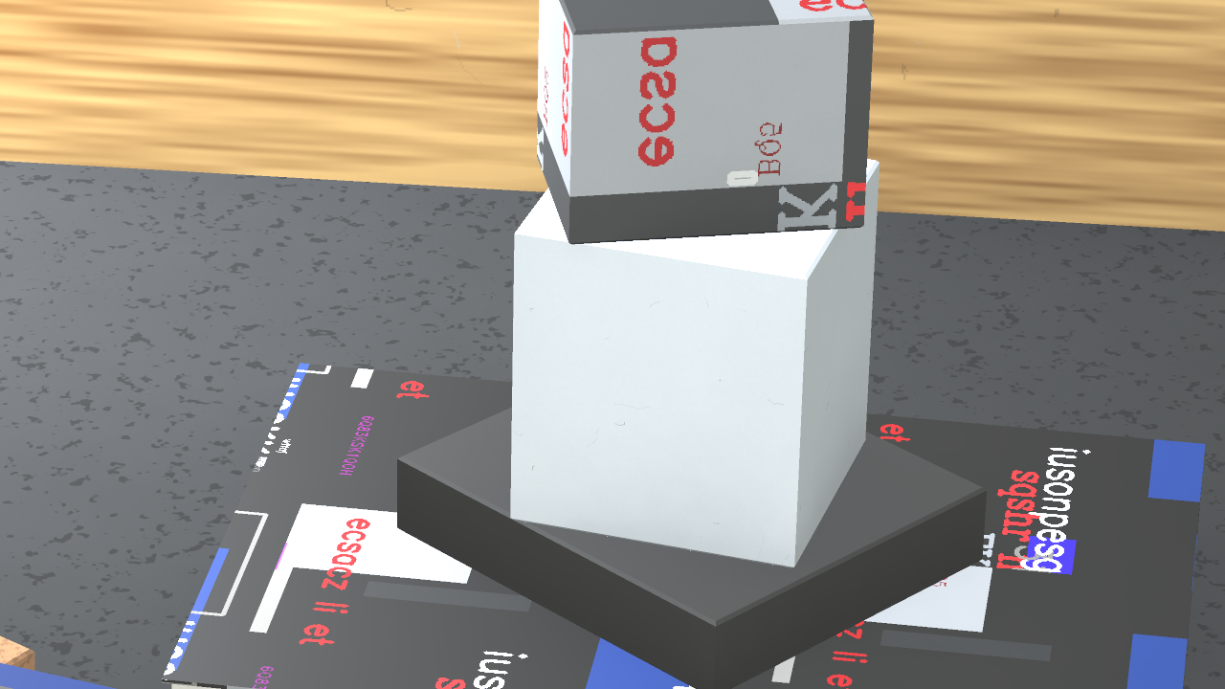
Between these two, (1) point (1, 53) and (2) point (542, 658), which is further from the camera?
(1) point (1, 53)

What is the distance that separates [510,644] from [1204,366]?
275 mm

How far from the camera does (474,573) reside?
1.22 metres

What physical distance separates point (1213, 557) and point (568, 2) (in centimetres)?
25.4

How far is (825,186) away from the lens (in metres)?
1.16

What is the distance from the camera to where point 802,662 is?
1.19 meters

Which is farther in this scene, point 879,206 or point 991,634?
point 879,206

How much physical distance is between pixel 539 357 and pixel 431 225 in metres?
0.28

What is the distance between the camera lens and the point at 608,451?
3.882ft

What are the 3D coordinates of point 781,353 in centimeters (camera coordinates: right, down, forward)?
(3.9, 0.2, 115.8)

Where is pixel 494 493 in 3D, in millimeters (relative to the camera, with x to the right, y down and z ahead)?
(-29, 36, 1212)

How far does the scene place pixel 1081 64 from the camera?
56.53 inches

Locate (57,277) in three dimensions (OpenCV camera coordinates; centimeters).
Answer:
(-15.6, -1.9, 141.4)

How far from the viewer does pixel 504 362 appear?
1375 millimetres

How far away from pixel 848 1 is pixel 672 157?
2.12 inches

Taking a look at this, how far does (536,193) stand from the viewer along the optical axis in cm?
146.8

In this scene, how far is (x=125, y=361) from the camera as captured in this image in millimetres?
1371

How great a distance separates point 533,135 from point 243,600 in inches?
11.44

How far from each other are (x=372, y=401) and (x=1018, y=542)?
0.17 metres

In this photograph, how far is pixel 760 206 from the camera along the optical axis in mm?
1161
